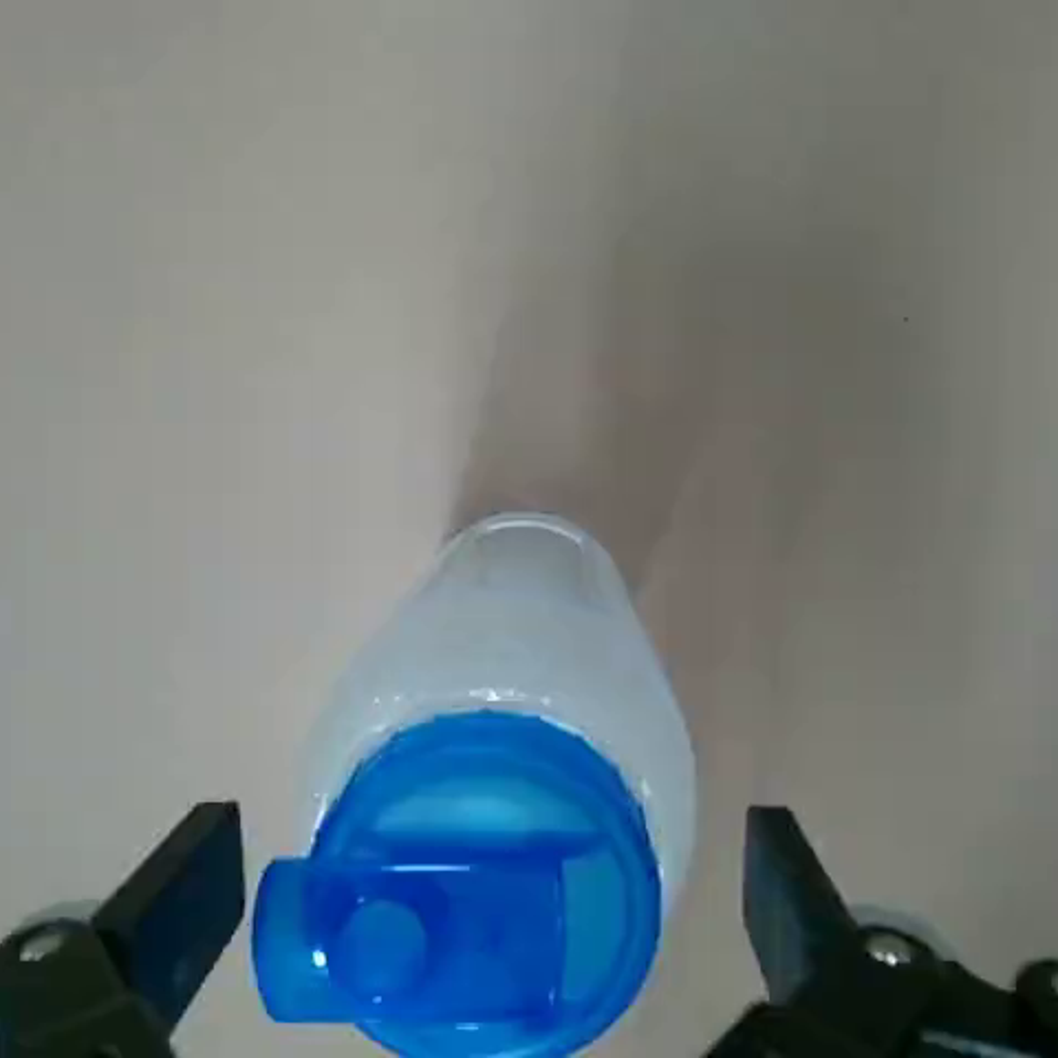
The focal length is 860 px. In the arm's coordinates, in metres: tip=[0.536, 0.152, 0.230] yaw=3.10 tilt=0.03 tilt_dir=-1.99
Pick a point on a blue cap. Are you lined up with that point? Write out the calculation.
Blue cap: pixel (463, 913)
Going straight down, the gripper lands at: (498, 818)
Offset right in the image ≈ -0.005 m
Offset up in the image ≈ -0.009 m
Image right, in the arm's axes = (cos(yaw), sin(yaw)) = (cos(3.10), sin(3.10)) = (-0.999, 0.042)
Image up, in the arm's axes = (-sin(yaw), cos(yaw)) = (-0.042, -0.999)
Move = offset right × image right + offset up × image up = -0.005 × (-0.999, 0.042) + (-0.009) × (-0.042, -0.999) = (0.005, 0.009) m
New position = tip + move = (0.536, 0.152) + (0.005, 0.009) = (0.541, 0.161) m
Length of the move = √(0.005² + 0.009²) = 0.010 m
Lined up (within 0.02 m)? 0.010 < 0.02, so yes
